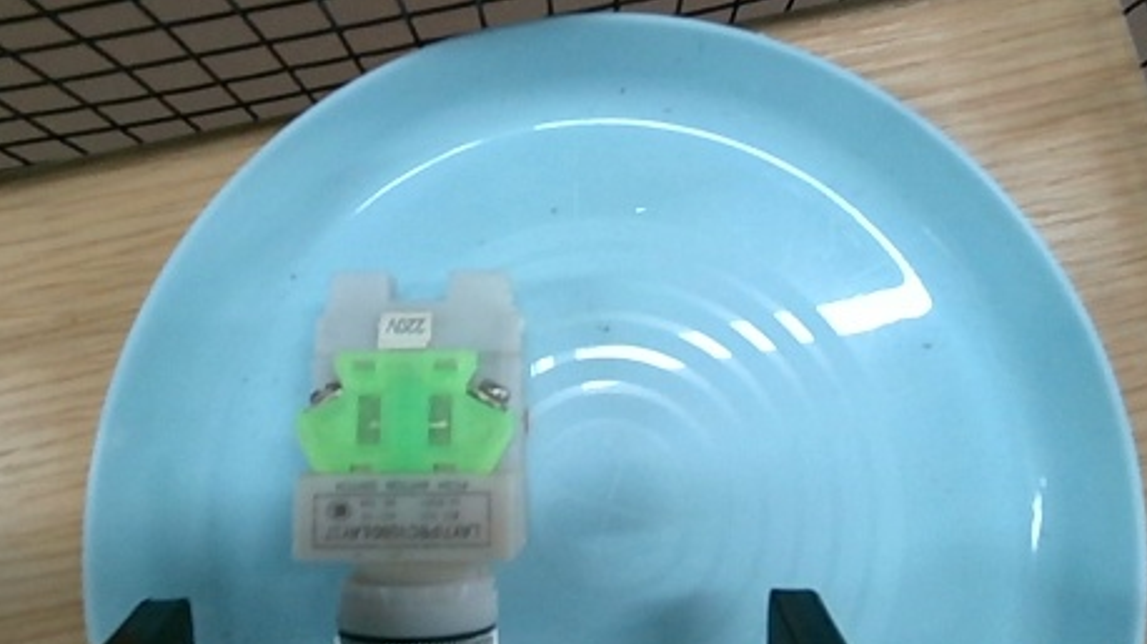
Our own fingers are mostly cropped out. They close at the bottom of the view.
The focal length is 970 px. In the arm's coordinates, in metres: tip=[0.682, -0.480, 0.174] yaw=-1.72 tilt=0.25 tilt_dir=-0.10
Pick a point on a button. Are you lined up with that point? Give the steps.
Button: pixel (414, 492)
Where the gripper would land: (487, 615)
Error right in the image ~ -0.011 m
Error up in the image ~ 0.022 m
Image right, in the arm's axes = (cos(yaw), sin(yaw)) = (cos(-1.72), sin(-1.72)) = (-0.149, -0.989)
Image up, in the arm's axes = (-sin(yaw), cos(yaw)) = (0.989, -0.149)
Move = error right * image right + error up * image up = -0.011 * (-0.149, -0.989) + 0.022 * (0.989, -0.149) = (0.023, 0.008) m
New position = tip + move = (0.682, -0.480) + (0.023, 0.008) = (0.705, -0.472) m
Distance to move = sqrt(0.023**2 + 0.008**2) = 0.024 m
Lined up (within 0.02 m)? 0.024 >= 0.02, so no
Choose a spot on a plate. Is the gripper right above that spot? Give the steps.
Plate: pixel (815, 464)
Where the gripper would land: (487, 615)
Error right in the image ~ 0.062 m
Error up in the image ~ 0.023 m
Image right, in the arm's axes = (cos(yaw), sin(yaw)) = (cos(-1.72), sin(-1.72)) = (-0.149, -0.989)
Image up, in the arm's axes = (-sin(yaw), cos(yaw)) = (0.989, -0.149)
Move = error right * image right + error up * image up = 0.062 * (-0.149, -0.989) + 0.023 * (0.989, -0.149) = (0.014, -0.065) m
New position = tip + move = (0.682, -0.480) + (0.014, -0.065) = (0.696, -0.545) m
Distance to move = sqrt(0.014**2 + (-0.065)**2) = 0.066 m
Lined up (within 0.02 m)? 0.066 >= 0.02, so no
